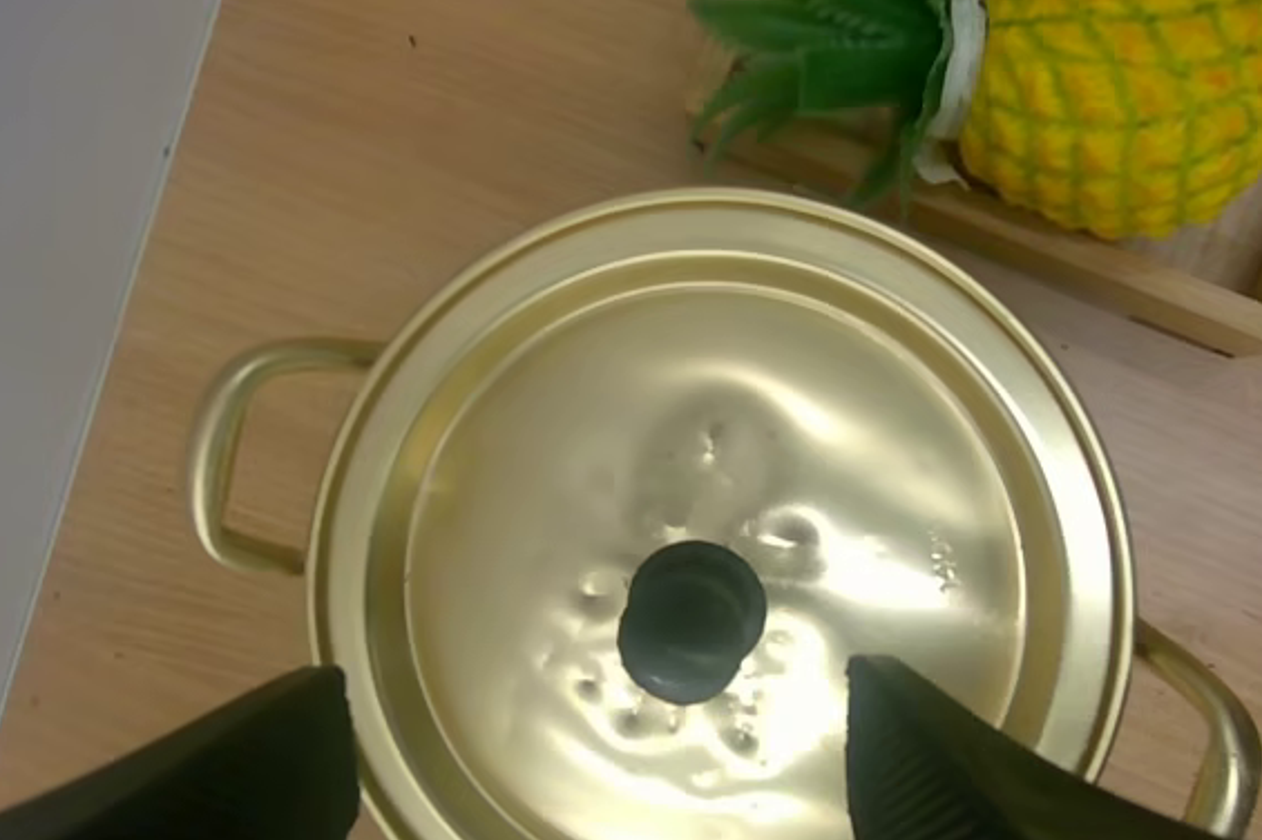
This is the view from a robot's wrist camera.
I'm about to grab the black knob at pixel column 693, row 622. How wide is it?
1.0 inches

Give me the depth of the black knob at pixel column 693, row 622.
6.1 inches

